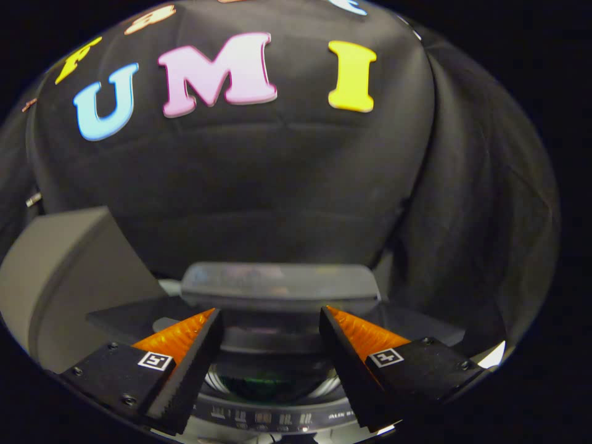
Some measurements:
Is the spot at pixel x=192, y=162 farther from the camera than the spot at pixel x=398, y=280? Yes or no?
no

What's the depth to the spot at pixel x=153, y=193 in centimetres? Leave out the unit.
53.4

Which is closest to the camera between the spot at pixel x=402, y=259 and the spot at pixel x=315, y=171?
spot at pixel x=315, y=171

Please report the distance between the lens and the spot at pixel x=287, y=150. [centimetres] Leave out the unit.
49.4

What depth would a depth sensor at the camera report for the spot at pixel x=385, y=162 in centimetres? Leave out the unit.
52.3

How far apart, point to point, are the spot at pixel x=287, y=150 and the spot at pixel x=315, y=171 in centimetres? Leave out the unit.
10.0

